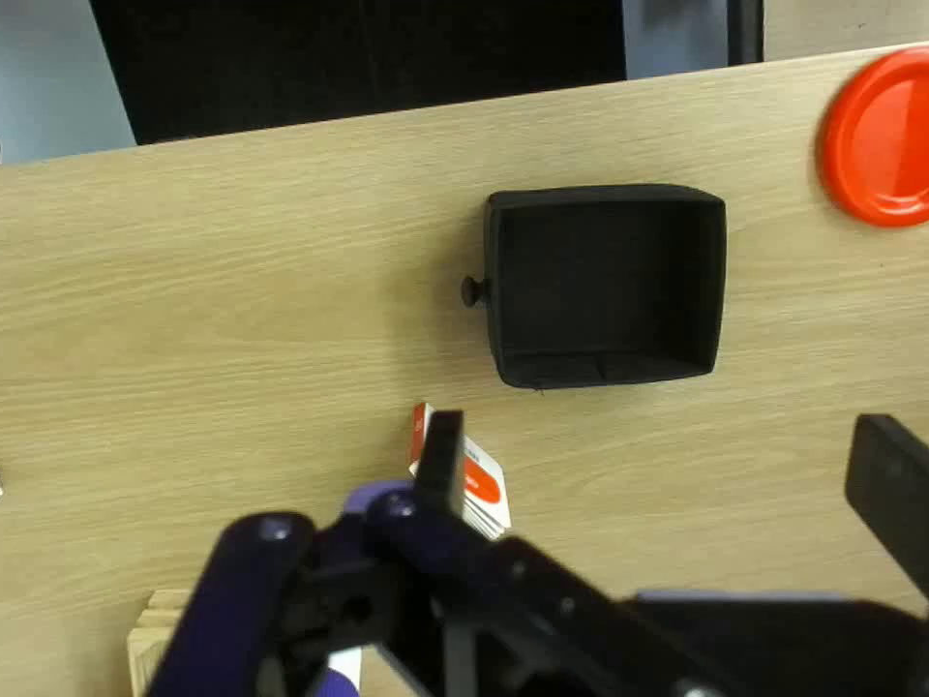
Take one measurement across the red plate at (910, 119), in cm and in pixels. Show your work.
True span ~ 13.2 cm
Opposite edges: (907, 49), (907, 225)
Span in pixels = 225 - 49 = 176 px
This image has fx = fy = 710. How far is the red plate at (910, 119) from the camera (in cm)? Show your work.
Distance = focal length * true span / span in pixels = 710 * 13.2 / 176 = 53.2 cm
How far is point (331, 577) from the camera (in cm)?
10.9
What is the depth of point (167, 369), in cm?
56.0
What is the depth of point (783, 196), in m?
0.564
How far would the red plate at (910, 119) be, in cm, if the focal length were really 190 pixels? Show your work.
Distance = focal length * true span / span in pixels = 190 * 13.2 / 176 = 14.2 cm
